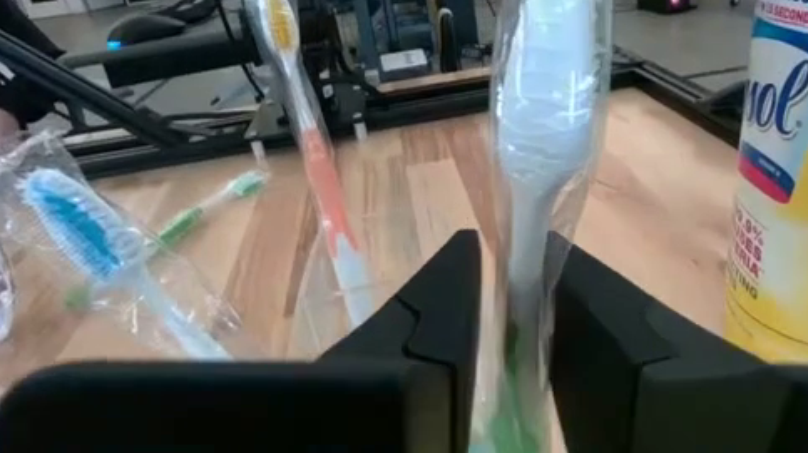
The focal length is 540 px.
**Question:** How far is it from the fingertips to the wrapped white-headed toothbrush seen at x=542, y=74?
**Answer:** 4.3cm

